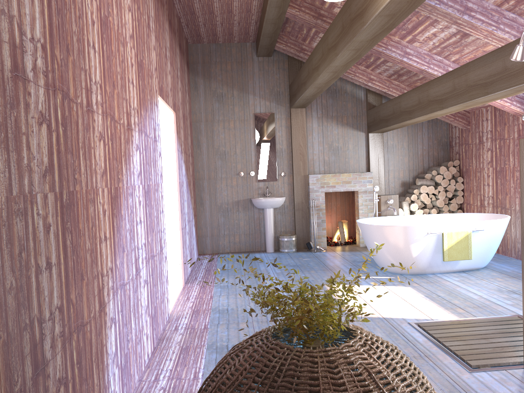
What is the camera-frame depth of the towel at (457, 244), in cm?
543.1
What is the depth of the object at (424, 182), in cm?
780.2
